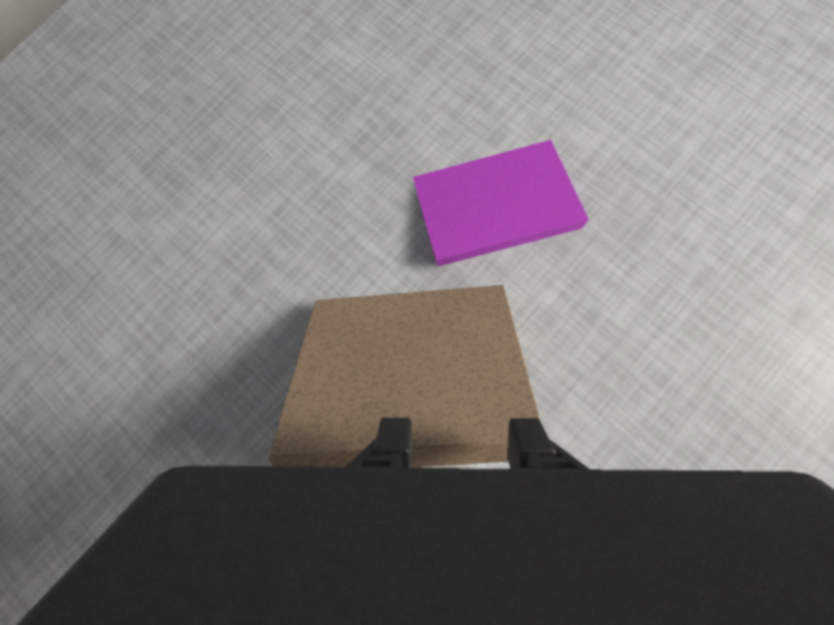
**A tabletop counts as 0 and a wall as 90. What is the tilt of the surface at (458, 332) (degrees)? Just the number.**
41

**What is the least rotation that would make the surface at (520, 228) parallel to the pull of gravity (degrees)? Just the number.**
77

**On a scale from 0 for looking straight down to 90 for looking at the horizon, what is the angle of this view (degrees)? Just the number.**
12

